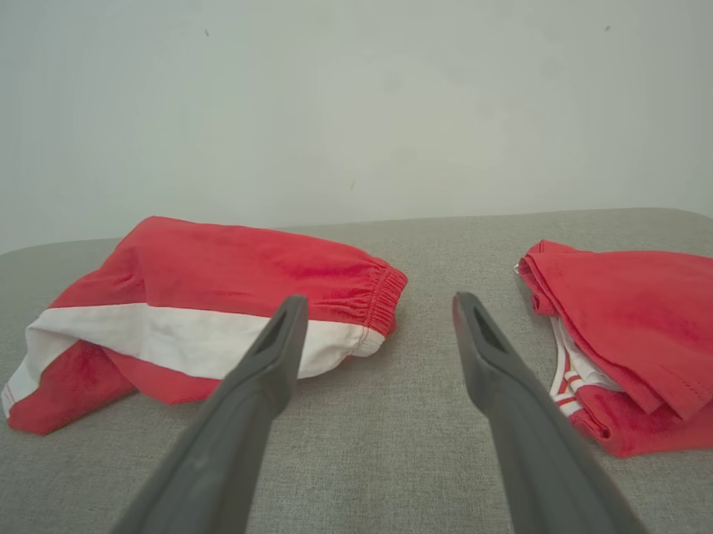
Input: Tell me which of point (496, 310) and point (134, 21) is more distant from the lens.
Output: point (134, 21)
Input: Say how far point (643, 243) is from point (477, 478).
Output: 0.326 meters
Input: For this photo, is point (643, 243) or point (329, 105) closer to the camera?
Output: point (643, 243)
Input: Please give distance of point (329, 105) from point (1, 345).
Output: 0.491 meters
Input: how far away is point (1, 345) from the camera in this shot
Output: 0.332 meters
